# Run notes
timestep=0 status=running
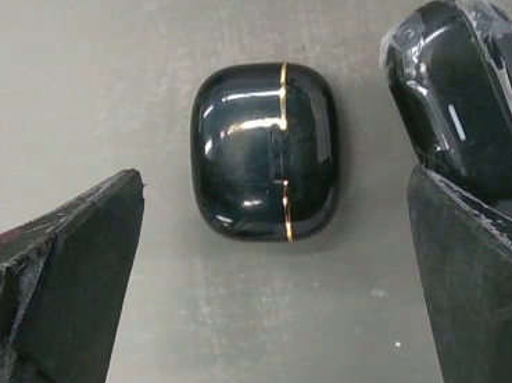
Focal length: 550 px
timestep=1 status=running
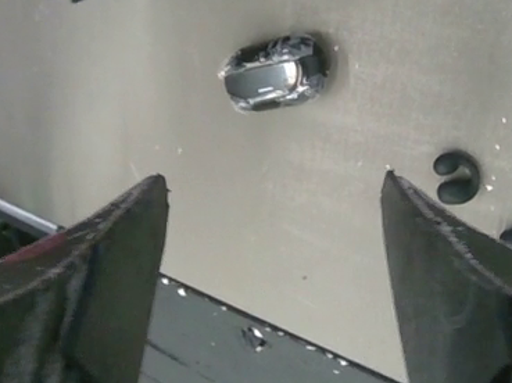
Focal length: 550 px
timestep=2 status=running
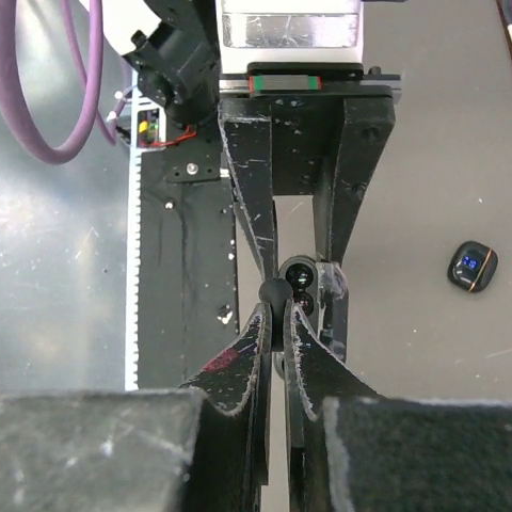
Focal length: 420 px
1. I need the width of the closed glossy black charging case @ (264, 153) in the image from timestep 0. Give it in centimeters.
4.3 cm
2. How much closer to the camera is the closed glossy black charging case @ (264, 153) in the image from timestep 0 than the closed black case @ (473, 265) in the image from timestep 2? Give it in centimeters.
28.5 cm
